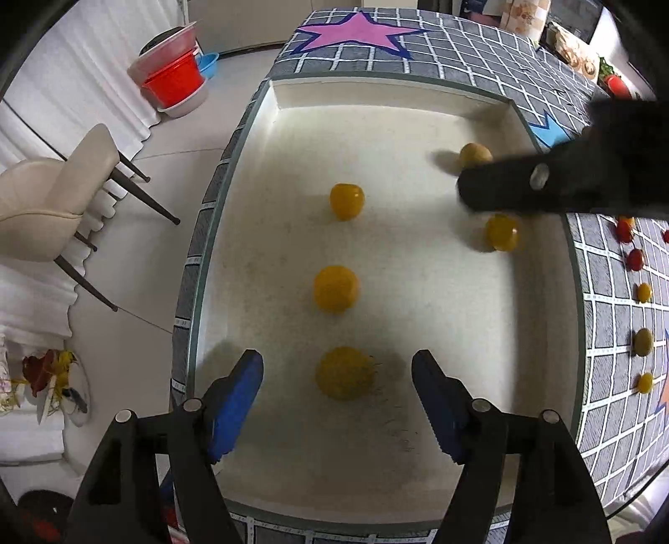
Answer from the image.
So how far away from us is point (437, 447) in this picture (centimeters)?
11.5
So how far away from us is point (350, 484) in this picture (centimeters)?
11.3
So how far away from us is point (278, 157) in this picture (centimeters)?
17.1
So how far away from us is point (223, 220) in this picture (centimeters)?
13.1
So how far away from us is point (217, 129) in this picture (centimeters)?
95.0
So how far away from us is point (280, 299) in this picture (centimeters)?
14.3
